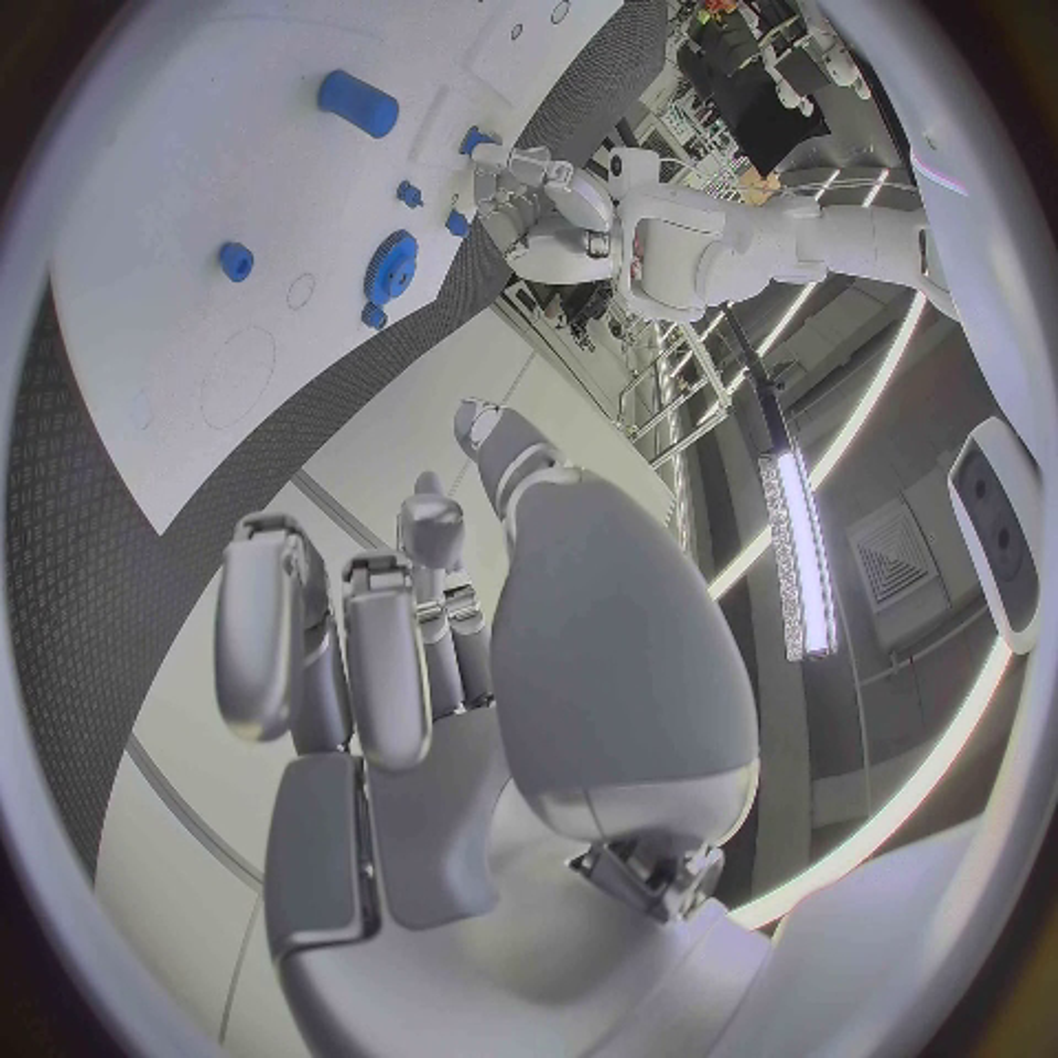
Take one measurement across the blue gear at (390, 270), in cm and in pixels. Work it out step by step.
Real size ≈ 6.0 cm
Endpoints: (379, 305), (404, 232)
Apparent size = √((404 − 379)² + (305 − 232)²) = 77 px
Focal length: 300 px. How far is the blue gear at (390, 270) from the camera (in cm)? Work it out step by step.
Depth = focal length × real size ÷ apparent size = 300 × 6.0 ÷ 77 = 23.4 cm
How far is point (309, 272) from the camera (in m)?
0.146
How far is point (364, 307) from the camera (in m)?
0.239
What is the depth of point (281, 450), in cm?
25.3
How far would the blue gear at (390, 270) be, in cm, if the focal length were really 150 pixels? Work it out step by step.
Depth = focal length × real size ÷ apparent size = 150 × 6.0 ÷ 77 = 11.7 cm
